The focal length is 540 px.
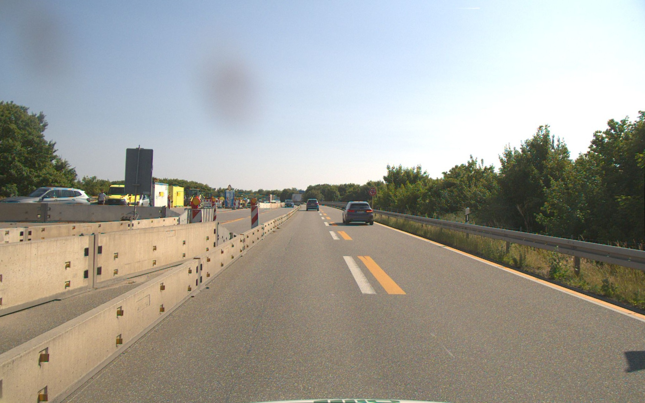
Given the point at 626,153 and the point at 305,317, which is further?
the point at 626,153

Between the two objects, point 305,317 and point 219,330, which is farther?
point 305,317

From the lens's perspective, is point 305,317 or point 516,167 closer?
point 305,317

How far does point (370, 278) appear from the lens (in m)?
10.8

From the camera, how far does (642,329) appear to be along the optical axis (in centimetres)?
673

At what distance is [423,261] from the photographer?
1398cm

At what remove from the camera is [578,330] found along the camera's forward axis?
6629 millimetres

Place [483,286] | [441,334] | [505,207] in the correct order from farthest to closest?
[505,207]
[483,286]
[441,334]

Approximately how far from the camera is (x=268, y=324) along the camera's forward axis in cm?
675

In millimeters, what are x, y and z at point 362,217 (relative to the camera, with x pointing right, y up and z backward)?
(2160, -1124, -33243)

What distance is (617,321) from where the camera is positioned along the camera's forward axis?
717cm

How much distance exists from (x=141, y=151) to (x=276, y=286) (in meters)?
17.5

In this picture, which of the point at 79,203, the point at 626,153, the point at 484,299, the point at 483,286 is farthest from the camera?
the point at 79,203

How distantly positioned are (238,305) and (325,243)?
439 inches

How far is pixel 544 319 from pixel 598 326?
0.65 m

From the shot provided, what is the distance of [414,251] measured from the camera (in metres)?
16.7

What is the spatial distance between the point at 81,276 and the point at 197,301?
6.42ft

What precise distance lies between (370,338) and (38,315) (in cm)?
437

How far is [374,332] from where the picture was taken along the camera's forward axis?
6415 millimetres

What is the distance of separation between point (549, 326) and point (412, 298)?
233 cm

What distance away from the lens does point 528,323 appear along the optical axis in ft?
22.8

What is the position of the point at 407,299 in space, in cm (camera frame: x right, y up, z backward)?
(127, -153, -860)

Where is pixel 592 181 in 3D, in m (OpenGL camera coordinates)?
(9.19, 0.55, -18.82)
